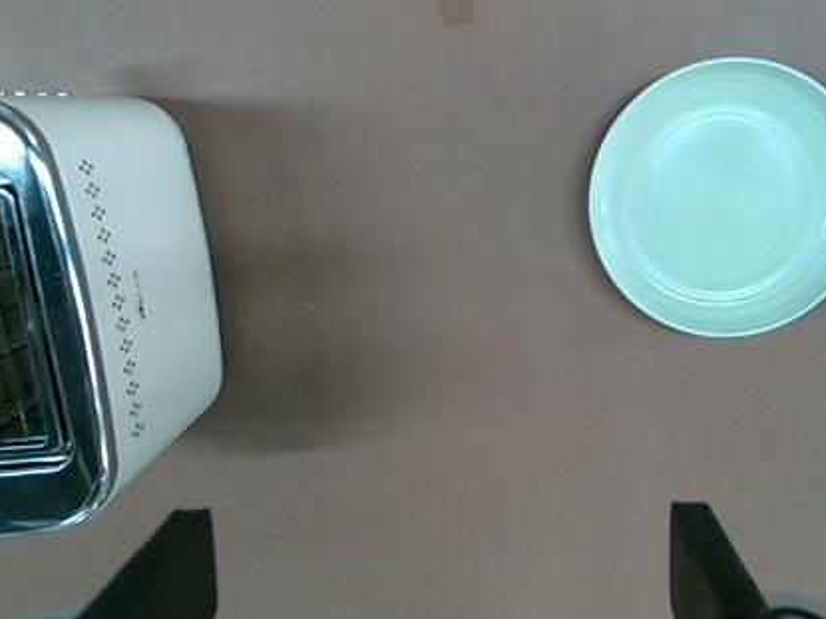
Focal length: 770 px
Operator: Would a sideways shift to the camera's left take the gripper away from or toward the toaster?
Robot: toward
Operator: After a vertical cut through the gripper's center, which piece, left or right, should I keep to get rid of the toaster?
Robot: right
